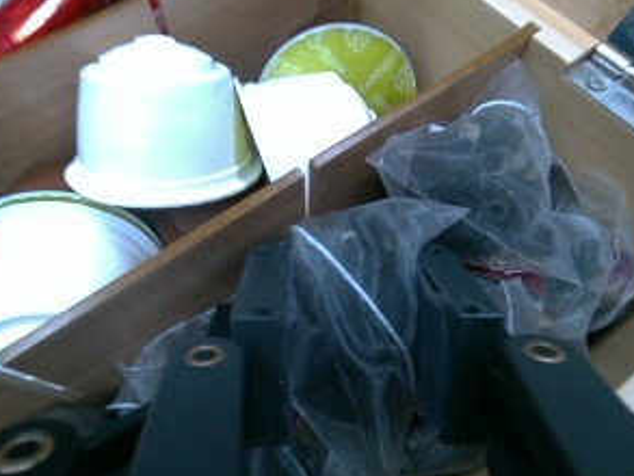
1. So how far away from us is the spot at (14, 297) in this picture? Use a full sentence.
The camera sees the spot at (14, 297) at a depth of 10.1 cm.
2. Which one is closer up, the spot at (615, 234) or the spot at (9, 466)? Use a full sentence.
Comparing the spot at (615, 234) with the spot at (9, 466), the nearer to the camera is the spot at (9, 466).
3. distance camera the spot at (204, 61)
Use a full sentence.
Seen from the camera, the spot at (204, 61) lies at a depth of 11.7 cm.
4. what is distance of the spot at (98, 316) to the camera
Use a full sentence.
The spot at (98, 316) has a depth from the camera of 8.8 cm.
5. Estimate depth: the spot at (490, 46). Use a full sentence.
The spot at (490, 46) lies at roughly 12.8 cm from the camera.
6. How far is the spot at (85, 169) from me, looking through this camera? Use a full sentence.
The distance between the lens and the spot at (85, 169) is 11.7 cm.
7. Measure how far the spot at (14, 297) and the spot at (9, 466) are from each other. Use a full sentence.
Between the spot at (14, 297) and the spot at (9, 466), the distance is 6.2 cm.
